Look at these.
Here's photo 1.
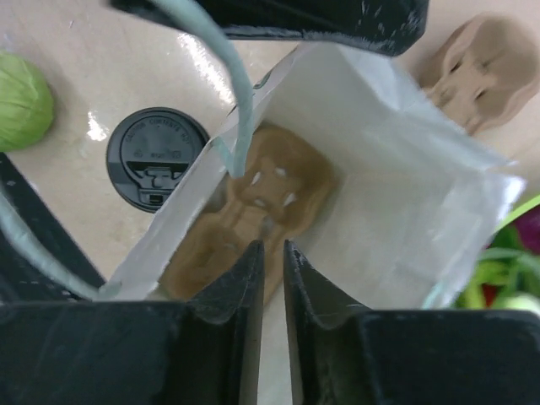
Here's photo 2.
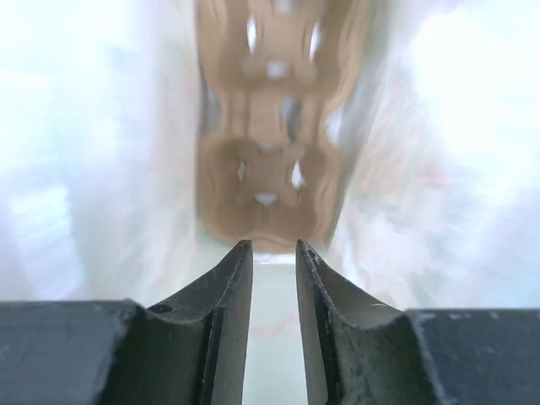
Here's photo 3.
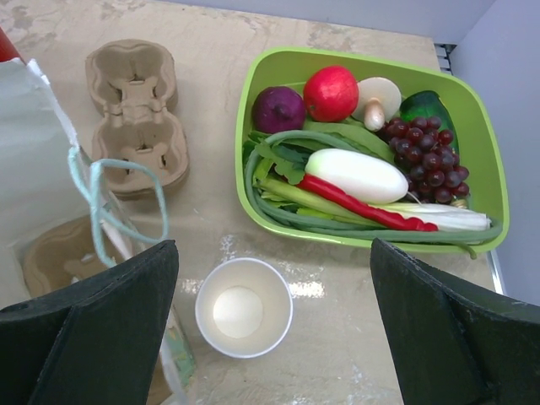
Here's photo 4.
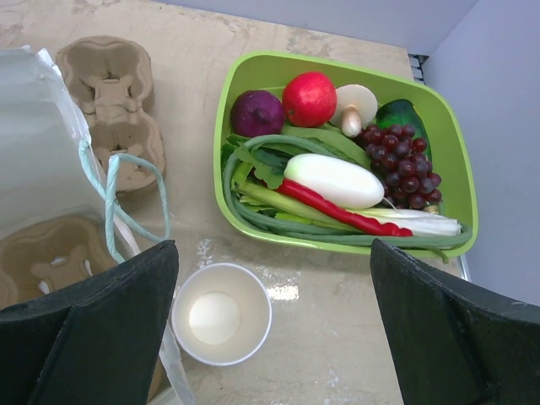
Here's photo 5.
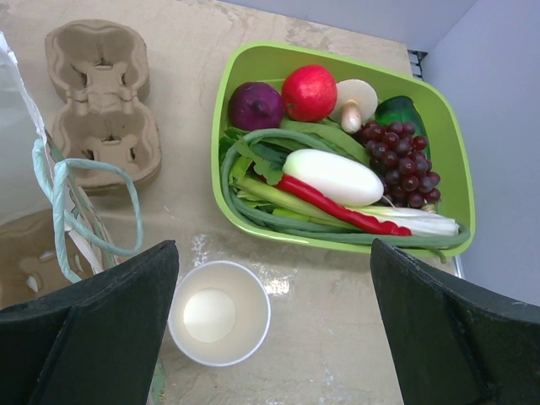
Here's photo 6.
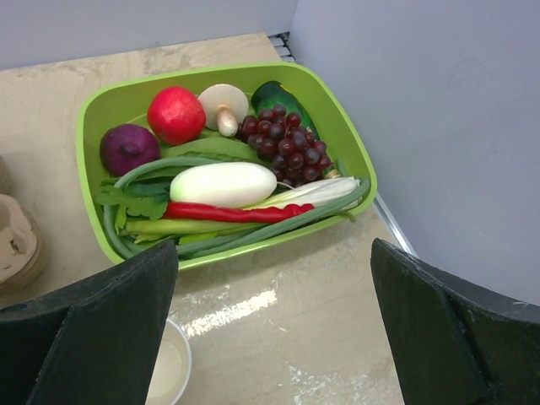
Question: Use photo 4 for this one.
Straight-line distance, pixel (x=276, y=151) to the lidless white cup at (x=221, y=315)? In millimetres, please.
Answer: Best guess: 213 mm.

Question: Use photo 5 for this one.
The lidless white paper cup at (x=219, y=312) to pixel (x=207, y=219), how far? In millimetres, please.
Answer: Looks like 116 mm.

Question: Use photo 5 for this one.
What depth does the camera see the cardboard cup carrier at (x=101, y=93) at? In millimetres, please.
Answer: The cardboard cup carrier at (x=101, y=93) sits about 362 mm away.

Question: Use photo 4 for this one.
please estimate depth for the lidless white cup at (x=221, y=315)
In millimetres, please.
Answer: Around 391 mm.

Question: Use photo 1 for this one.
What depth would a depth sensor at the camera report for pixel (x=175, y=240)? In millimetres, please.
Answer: Looks like 165 mm.

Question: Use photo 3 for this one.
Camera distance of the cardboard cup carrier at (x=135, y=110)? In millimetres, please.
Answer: It's roughly 396 mm from the lens.

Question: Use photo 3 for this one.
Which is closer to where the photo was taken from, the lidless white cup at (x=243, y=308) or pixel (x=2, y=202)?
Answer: Should be pixel (x=2, y=202).

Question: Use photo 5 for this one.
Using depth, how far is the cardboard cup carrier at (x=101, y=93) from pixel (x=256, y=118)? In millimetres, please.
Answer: I get 180 mm.

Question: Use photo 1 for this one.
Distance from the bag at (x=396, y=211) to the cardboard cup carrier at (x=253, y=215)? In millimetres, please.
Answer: It comes to 159 mm.

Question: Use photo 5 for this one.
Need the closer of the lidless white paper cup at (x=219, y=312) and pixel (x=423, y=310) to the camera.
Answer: Pixel (x=423, y=310) is nearer.

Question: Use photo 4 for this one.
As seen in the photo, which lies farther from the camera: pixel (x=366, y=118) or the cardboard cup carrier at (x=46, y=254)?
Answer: It would be pixel (x=366, y=118).

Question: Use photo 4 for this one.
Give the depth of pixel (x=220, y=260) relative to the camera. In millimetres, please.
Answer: The camera is 423 mm from pixel (x=220, y=260).

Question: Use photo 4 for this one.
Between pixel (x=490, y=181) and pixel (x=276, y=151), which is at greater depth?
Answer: Probably pixel (x=490, y=181).

